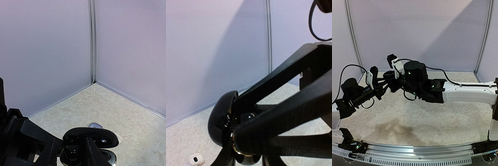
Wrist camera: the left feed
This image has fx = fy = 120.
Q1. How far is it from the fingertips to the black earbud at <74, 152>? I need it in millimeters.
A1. 9 mm

